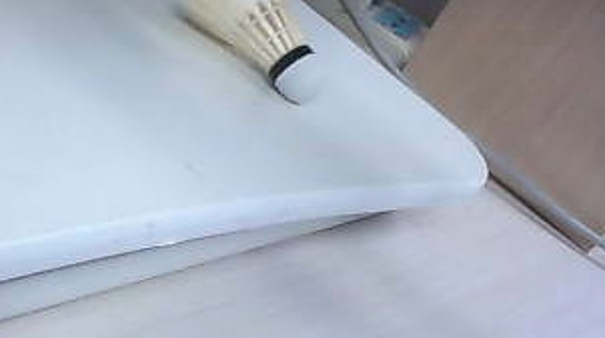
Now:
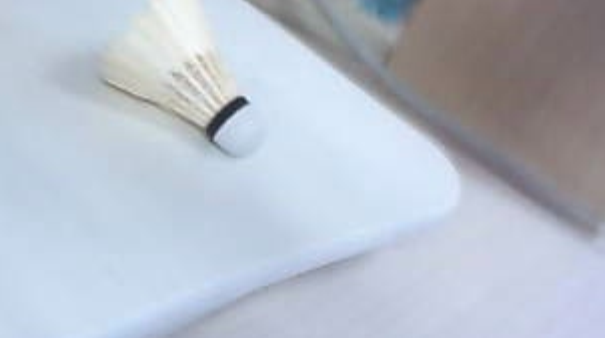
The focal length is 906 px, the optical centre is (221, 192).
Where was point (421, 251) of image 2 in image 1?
[438, 233]
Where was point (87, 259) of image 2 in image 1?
[167, 154]
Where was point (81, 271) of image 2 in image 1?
[163, 163]
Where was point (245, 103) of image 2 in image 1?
[309, 51]
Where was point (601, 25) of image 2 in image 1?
out of view
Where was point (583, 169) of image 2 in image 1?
[584, 185]
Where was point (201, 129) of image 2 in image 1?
[263, 71]
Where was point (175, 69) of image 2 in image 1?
[250, 8]
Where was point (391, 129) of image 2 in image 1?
[423, 111]
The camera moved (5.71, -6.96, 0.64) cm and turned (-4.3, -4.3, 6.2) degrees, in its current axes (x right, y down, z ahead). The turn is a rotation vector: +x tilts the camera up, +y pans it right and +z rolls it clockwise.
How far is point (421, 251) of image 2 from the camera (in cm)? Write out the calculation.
Same point in image 1: (438, 233)
Lens distortion: small
Without the rotation = (438, 233) rotated by (4.3, 4.3, -6.2) degrees = (511, 137)
Disparity in y = 137 - 251 = -114 px
Pixels from centre = 137 - 192 = -55 px
Depth = (focal length * move down - pixels from centre * move ahead) / disparity = (906 * (-6.96) - (-55) * 0.64) / (-114) = (-6305.76 - (-35.2)) / (-114) = -6270.56 / (-114) = 55.0 cm
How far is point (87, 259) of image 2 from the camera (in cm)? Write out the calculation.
Same point in image 1: (167, 154)
Lens distortion: small
Without the rotation = (167, 154) rotated by (4.3, 4.3, -6.2) degrees = (227, 88)
Disparity in y = 88 - 259 = -171 px
Pixels from centre = 88 - 192 = -104 px
Depth = (focal length * move down - pixels from centre * move ahead) / disparity = (906 * (-6.96) - (-104) * 0.64) / (-171) = (-6305.76 - (-66.56)) / (-171) = -6239.2 / (-171) = 36.5 cm
